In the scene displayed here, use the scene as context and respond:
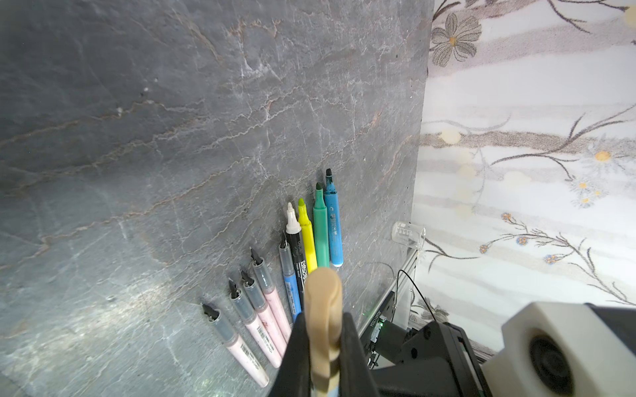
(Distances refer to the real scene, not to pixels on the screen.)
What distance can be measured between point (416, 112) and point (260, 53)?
15.68 inches

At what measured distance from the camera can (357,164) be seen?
30.4cm

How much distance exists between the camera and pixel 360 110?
285 mm

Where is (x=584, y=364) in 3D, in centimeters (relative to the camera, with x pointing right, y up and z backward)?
(8.7, -5.3, -7.4)

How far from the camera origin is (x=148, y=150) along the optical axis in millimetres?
118

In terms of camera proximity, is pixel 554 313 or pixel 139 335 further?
pixel 139 335

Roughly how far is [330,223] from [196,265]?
142mm

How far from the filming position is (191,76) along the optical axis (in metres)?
0.127

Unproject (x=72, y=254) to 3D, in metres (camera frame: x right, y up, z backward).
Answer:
(-0.116, -0.025, -0.101)

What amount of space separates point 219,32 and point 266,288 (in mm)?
178

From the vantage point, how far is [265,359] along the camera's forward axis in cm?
22.2

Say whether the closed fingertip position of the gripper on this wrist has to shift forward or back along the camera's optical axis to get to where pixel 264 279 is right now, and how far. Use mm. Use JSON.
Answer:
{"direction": "forward", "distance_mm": 94}

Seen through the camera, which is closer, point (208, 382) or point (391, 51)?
point (208, 382)

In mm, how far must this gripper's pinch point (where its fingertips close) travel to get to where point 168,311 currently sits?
109

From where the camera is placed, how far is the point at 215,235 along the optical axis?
15.6 cm

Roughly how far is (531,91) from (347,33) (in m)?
0.465

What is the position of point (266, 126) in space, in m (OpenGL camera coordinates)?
(-0.046, 0.052, -0.175)

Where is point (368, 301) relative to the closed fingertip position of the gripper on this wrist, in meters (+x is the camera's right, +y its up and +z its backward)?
(0.087, -0.142, -0.342)

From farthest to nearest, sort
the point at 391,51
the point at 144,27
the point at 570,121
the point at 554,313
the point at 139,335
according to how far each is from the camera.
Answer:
the point at 570,121 → the point at 391,51 → the point at 139,335 → the point at 144,27 → the point at 554,313

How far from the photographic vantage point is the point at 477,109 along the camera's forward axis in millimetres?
523

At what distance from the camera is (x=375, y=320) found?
1.508 feet

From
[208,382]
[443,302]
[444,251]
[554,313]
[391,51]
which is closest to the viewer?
[554,313]

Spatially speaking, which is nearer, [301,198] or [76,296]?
[76,296]

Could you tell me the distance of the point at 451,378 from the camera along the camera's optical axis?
13.1 centimetres

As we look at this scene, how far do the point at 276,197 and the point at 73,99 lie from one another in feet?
0.414

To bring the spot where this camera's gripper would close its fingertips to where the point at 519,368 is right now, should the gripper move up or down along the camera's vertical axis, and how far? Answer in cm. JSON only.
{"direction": "down", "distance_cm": 2.1}

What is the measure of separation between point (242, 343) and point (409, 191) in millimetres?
461
